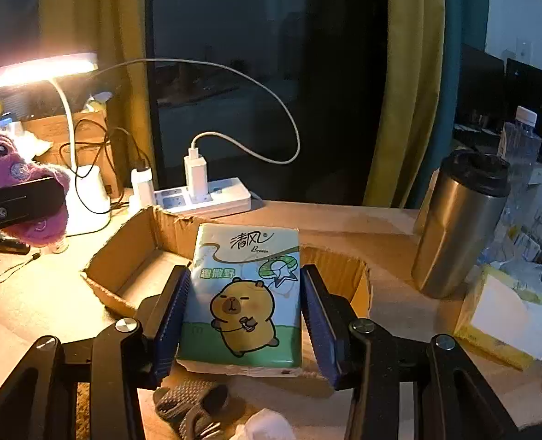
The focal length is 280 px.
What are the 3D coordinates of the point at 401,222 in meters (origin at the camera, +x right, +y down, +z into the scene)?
(0.218, 0.008, 0.438)

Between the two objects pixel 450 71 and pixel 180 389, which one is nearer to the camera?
pixel 180 389

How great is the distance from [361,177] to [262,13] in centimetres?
65.1

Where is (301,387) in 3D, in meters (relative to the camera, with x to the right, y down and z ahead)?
(0.030, 0.152, 0.224)

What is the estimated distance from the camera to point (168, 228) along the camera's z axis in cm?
33.2

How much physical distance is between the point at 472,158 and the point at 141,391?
400 millimetres

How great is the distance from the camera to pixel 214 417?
0.640ft

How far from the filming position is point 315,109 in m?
0.84

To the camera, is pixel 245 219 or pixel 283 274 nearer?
pixel 283 274

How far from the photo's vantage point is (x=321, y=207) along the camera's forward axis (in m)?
0.47

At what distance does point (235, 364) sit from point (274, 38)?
2.681 feet

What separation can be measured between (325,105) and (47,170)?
84.7cm

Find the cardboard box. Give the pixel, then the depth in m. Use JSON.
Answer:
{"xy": [138, 260], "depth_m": 0.322}

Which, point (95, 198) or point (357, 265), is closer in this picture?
point (357, 265)

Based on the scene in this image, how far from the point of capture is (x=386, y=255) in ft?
1.23

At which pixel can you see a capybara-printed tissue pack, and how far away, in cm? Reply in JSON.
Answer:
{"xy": [244, 301], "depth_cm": 10.5}

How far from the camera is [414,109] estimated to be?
0.72 metres

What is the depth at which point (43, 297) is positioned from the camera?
263mm

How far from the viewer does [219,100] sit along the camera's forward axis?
70.8 cm
